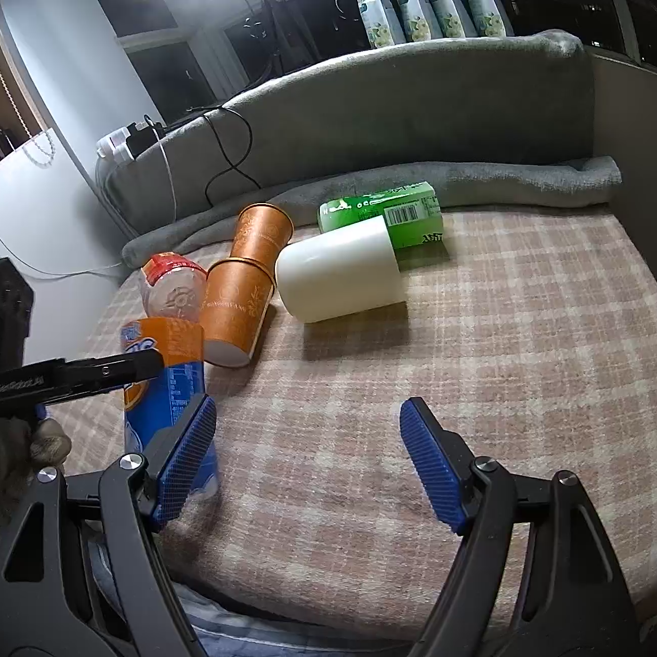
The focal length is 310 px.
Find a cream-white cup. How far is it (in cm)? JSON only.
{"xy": [338, 272], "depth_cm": 23.0}
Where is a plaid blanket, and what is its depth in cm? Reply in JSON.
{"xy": [537, 336], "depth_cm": 18.6}
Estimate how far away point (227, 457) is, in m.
0.222
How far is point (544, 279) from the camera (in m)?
0.211
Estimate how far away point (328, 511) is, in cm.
16.9
